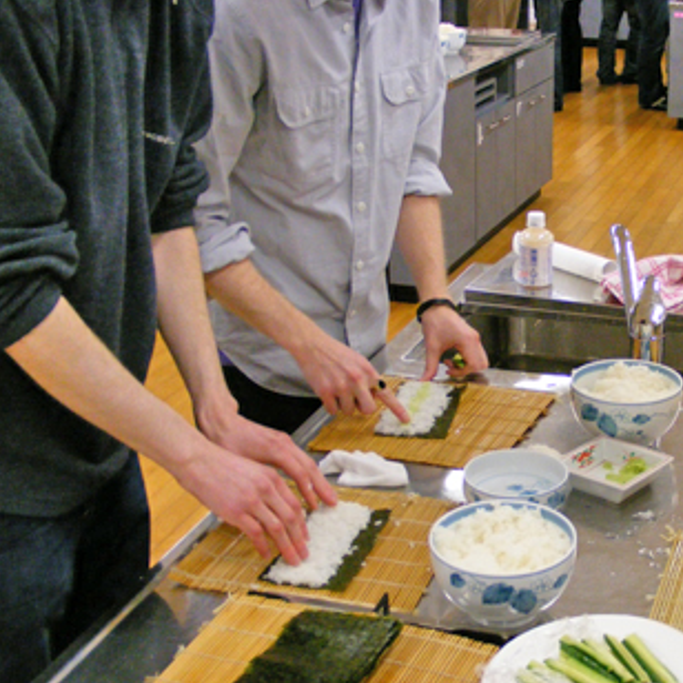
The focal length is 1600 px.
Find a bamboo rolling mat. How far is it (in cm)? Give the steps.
Location: (369, 584)
Opposite edges: (169, 573), (429, 546)
Span in the image = √((429 - 169)² + (573 - 546)²) = 261 px
Real span ≈ 30.1 cm
Depth = focal length × real span / span in the image = 1600 × 30.1 / 261 = 184.5 cm
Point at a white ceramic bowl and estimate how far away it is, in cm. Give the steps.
Location: (504, 588)
Opposite edges: (435, 577), (571, 571)
Span in the image = √((571 - 435)² + (577 - 571)²) = 136 px
Real span ≈ 14.3 cm
Depth = focal length × real span / span in the image = 1600 × 14.3 / 136 = 168.2 cm
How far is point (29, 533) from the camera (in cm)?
185.0
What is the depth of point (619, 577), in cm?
183.9
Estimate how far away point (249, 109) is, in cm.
223.2
